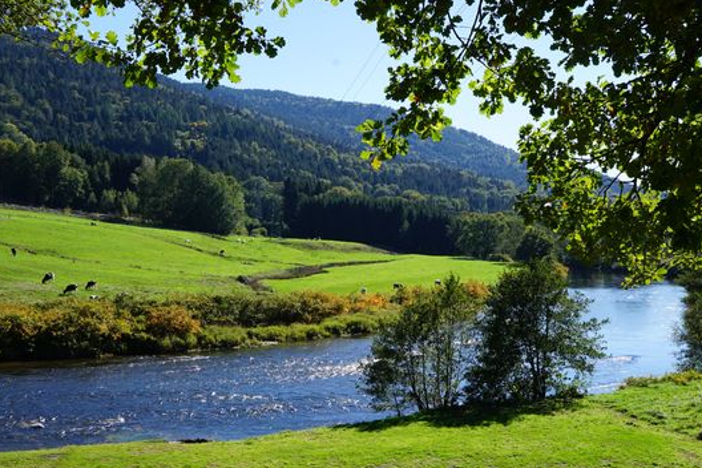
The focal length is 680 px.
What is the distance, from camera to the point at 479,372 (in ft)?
111

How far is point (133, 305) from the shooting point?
5622 cm

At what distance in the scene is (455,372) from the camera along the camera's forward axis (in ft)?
118

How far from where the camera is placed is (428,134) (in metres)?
6.76

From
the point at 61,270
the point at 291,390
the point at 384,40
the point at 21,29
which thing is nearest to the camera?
the point at 384,40

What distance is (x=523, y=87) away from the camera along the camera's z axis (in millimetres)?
6595

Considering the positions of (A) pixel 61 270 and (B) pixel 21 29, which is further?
(A) pixel 61 270

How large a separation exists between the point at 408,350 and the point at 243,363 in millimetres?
17281

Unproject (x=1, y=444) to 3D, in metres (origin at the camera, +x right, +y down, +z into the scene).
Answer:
(-14.33, 8.66, 27.99)

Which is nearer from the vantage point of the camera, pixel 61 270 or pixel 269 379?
pixel 269 379

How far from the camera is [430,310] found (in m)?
34.3

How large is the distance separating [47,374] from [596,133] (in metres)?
42.7

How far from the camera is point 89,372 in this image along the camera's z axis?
43.9 meters

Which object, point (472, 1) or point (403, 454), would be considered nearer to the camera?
point (472, 1)

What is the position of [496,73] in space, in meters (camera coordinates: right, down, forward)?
(1.52, -1.67, 7.14)

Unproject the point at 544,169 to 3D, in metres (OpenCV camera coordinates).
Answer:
(2.32, -0.77, 8.18)

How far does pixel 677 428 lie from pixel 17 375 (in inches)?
1437

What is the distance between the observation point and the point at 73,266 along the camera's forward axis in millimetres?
73071

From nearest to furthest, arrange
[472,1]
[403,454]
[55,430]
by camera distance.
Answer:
1. [472,1]
2. [403,454]
3. [55,430]

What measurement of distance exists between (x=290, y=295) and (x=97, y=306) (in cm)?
1887

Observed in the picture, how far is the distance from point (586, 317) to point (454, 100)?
60.2 meters

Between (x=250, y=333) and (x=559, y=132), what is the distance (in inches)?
2052

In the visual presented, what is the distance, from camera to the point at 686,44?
5329 mm
